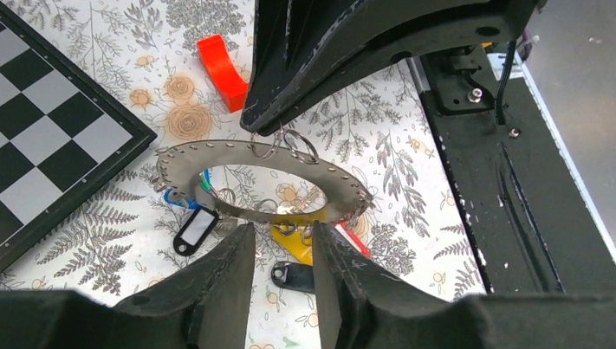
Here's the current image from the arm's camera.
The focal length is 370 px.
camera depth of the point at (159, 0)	41 centimetres
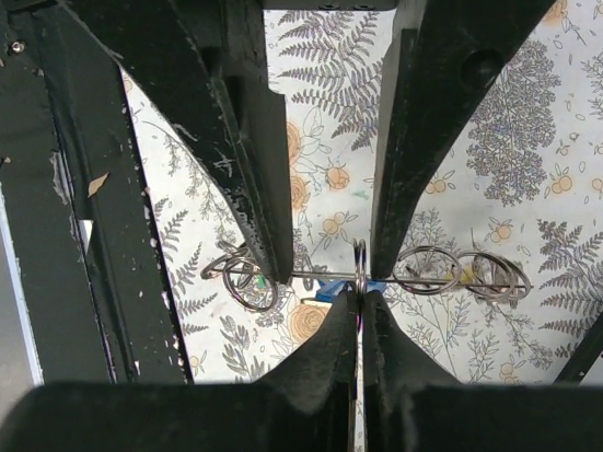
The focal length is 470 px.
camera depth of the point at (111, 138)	42 centimetres
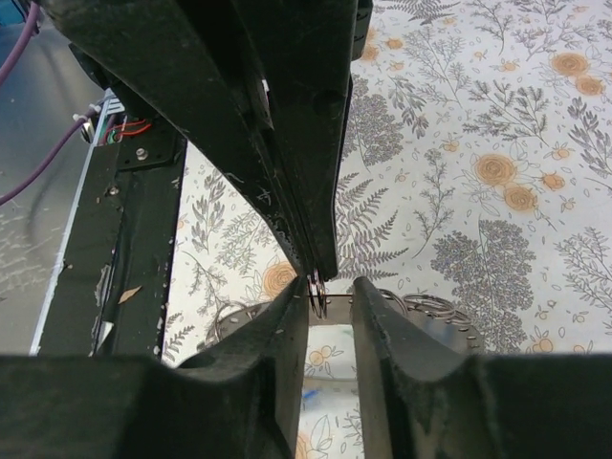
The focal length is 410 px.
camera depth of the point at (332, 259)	15 centimetres
